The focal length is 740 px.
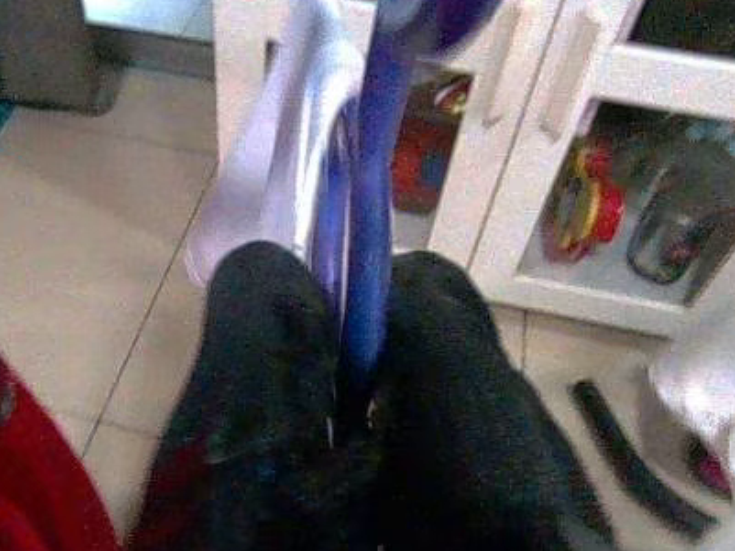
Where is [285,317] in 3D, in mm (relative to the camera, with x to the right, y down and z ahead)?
(-8, 4, 73)

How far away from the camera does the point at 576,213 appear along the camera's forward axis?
986 millimetres

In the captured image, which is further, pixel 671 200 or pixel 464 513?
pixel 671 200

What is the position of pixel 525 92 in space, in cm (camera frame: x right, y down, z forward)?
(17.1, -20.2, 82.7)

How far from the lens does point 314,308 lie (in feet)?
0.250

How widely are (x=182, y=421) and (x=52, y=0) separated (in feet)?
3.733

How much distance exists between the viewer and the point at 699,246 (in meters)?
0.984

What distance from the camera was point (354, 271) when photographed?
0.079m

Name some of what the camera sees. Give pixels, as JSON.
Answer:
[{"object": "purple hanger", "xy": [367, 191]}]

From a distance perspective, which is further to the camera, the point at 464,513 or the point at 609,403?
the point at 609,403

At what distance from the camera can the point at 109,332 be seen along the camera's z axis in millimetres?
1003

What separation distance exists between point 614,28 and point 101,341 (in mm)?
736

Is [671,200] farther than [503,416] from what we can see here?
Yes

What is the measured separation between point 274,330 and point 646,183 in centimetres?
97.1

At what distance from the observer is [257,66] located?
83.1 centimetres

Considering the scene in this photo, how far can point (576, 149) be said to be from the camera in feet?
2.966

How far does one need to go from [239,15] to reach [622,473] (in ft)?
2.333

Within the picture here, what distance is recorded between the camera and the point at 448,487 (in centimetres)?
6.4
